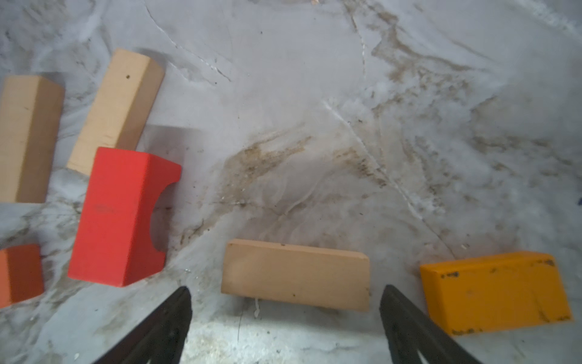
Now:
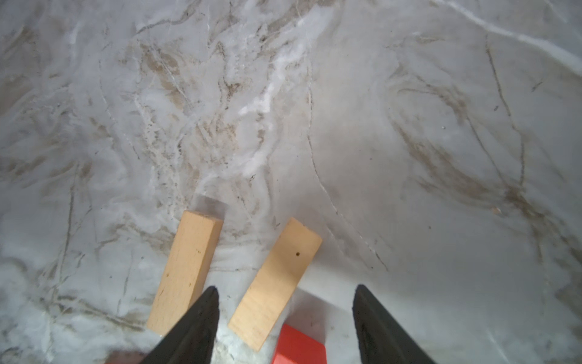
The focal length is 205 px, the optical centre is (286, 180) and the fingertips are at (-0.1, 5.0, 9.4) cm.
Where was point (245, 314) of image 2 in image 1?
[83, 149]
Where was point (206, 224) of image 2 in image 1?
[31, 80]
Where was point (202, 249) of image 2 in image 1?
[30, 107]
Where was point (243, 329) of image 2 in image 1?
[83, 164]
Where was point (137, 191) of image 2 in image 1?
out of view
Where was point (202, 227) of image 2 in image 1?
[28, 85]
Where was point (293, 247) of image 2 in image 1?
[123, 71]
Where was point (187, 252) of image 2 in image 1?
[15, 113]
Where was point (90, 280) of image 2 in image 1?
out of view
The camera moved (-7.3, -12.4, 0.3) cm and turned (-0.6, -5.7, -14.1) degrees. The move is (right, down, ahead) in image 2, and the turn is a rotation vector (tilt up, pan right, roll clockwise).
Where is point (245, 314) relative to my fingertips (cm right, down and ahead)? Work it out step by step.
Same point in image 1: (83, 149)
Lens distortion: small
Without the rotation = (83, 149) rotated by (0.6, 5.7, 14.1) degrees = (132, 107)
Shift in y = 107 − 314 = -207 px
Pixels from centre = 107 − 180 = -73 px
Depth = (focal length × move down − pixels from centre × move ahead) ÷ shift = (205 × (-12.4) − (-73) × 0.3) ÷ (-207) = (-2542 − (-21.9)) ÷ (-207) = -2520.1 ÷ (-207) = 12.2 cm
Right of the camera ≈ -2.4 cm
Down from the camera ≈ 7.5 cm
From the fingertips = (right, down, depth) − fingertips = (-2.4, 7.5, 12.2) − (-0.1, 5.0, 9.4) = (-2.3, 2.5, 2.8) cm
If I closed now, would that point be between the fingertips? no
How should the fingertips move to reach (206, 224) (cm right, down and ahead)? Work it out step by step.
Same point in image 1: (31, 80)
Lens distortion: small
Without the rotation = (31, 80) rotated by (0.6, 5.7, 14.1) degrees = (104, 36)
Shift in y = 36 − 224 = -188 px
Pixels from centre = 36 − 180 = -144 px
Depth = (focal length × move down − pixels from centre × move ahead) ÷ shift = (205 × (-12.4) − (-144) × 0.3) ÷ (-188) = (-2542 − (-43.2)) ÷ (-188) = -2498.8 ÷ (-188) = 13.3 cm
Right of the camera ≈ -5.2 cm
Down from the camera ≈ 2.7 cm
From the fingertips = (right, down, depth) − fingertips = (-5.2, 2.7, 13.3) − (-0.1, 5.0, 9.4) = (-5.1, -2.3, 3.9) cm
If I closed now, would that point be between the fingertips? no
